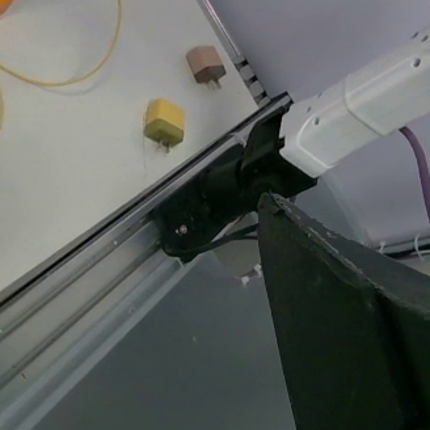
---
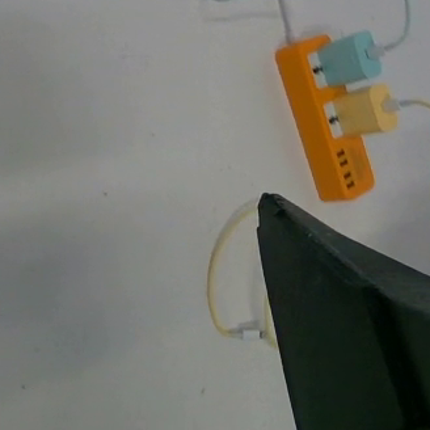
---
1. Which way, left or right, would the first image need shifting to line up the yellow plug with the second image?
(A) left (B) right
B
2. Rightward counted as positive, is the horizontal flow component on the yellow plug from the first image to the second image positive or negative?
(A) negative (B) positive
B
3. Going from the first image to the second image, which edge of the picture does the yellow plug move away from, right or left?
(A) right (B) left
B
